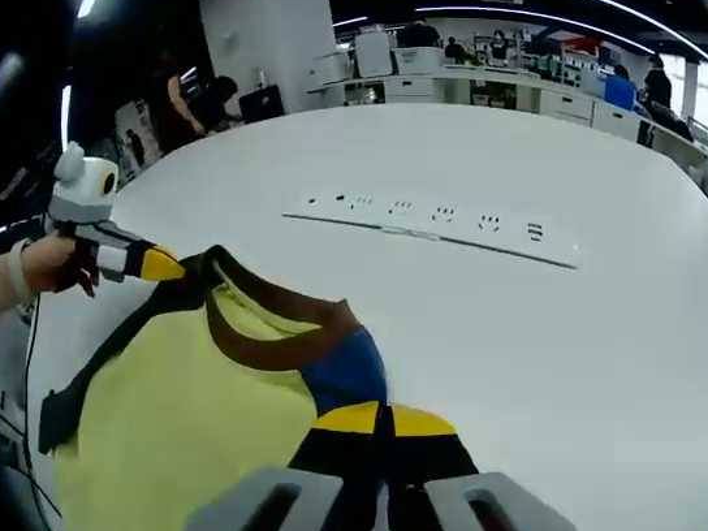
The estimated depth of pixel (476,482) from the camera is 4.7 centimeters.
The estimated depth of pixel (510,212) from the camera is 22.1 centimeters.
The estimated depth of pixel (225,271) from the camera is 21.2 centimeters.
